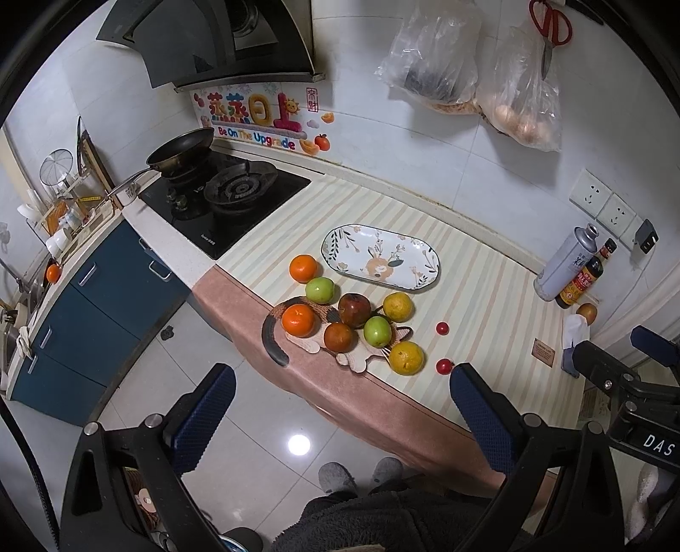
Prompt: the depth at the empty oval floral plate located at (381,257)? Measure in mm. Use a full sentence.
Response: The picture puts the empty oval floral plate located at (381,257) at a depth of 620 millimetres.

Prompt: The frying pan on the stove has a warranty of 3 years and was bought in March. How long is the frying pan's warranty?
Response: 3 years

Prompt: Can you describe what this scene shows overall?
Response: This is a kitchen seen through a wide-angle view, with a group of fruit and a patterned plate on a striped counter. A black stove with a pan sits to the left under a range hood, and plastic bags hang on the wall. Black gripper parts and a person's feet show near the bottom.

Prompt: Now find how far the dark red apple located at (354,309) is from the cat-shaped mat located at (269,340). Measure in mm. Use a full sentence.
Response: A string stretched from the cat-shaped mat located at (269,340) to the dark red apple located at (354,309) would measure 186 millimetres.

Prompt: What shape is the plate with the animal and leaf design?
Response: It is a long oval with rounded ends.

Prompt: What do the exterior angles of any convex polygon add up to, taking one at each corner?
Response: They always add up to 360 degrees.

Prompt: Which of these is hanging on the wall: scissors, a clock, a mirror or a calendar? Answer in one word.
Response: Scissors

